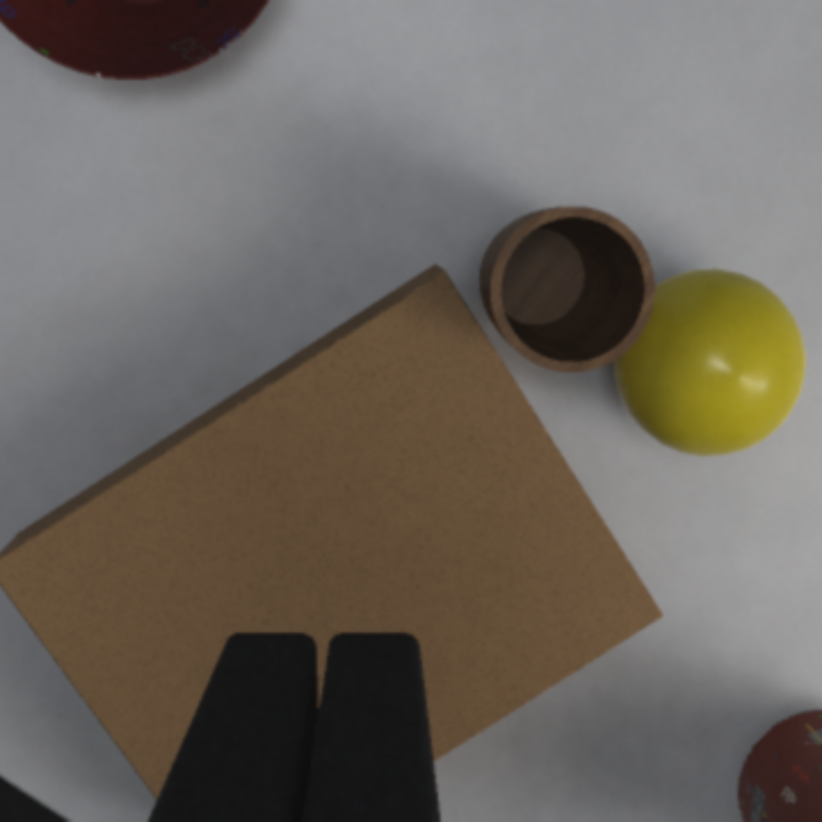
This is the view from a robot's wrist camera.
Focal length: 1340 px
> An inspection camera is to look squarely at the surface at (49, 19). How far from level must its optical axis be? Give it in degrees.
around 36°
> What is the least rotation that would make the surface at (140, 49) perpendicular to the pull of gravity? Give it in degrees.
around 54°
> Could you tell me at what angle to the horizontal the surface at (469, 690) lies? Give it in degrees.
around 0°
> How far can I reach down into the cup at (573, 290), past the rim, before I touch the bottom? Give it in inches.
around 3.2 inches
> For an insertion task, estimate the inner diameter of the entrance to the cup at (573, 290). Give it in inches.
around 1.8 inches
